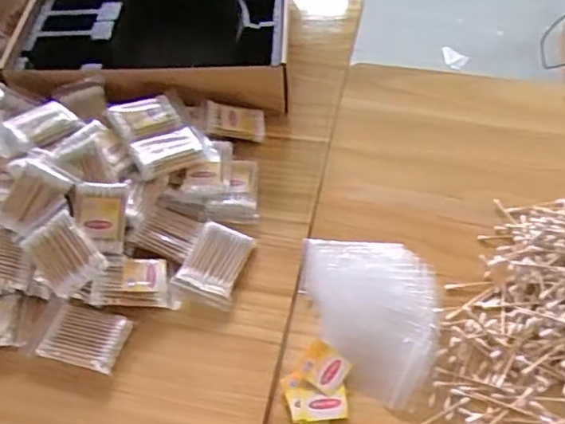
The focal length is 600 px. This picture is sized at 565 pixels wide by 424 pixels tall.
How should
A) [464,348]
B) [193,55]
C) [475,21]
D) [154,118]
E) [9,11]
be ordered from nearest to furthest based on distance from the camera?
[464,348]
[154,118]
[193,55]
[9,11]
[475,21]

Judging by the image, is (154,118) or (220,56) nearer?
(154,118)

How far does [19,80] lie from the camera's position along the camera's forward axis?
0.776 metres

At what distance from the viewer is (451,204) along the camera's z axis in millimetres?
720

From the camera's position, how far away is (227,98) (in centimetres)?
78.0

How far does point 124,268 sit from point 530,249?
41.9 cm

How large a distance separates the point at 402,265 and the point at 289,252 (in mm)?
123

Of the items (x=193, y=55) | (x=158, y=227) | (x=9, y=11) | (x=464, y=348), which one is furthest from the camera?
(x=9, y=11)

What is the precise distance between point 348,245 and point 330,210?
65mm

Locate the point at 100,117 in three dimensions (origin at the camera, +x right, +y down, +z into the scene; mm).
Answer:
(-219, -113, 718)

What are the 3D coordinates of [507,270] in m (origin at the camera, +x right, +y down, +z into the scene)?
(0.233, 0.061, 0.622)

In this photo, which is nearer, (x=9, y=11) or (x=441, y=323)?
(x=441, y=323)

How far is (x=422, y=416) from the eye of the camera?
543mm

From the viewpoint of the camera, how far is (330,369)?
564mm

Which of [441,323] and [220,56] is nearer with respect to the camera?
[441,323]

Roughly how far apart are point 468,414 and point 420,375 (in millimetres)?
52

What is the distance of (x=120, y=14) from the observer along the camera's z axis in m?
0.855

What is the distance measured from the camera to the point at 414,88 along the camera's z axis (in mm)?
831

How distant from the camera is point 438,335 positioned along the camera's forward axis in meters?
0.575

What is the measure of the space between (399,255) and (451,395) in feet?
0.501

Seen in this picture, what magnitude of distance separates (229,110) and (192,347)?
32.1 centimetres

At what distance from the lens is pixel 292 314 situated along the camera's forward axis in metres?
0.613

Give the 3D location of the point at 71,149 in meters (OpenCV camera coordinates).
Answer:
(-0.237, -0.070, 0.674)
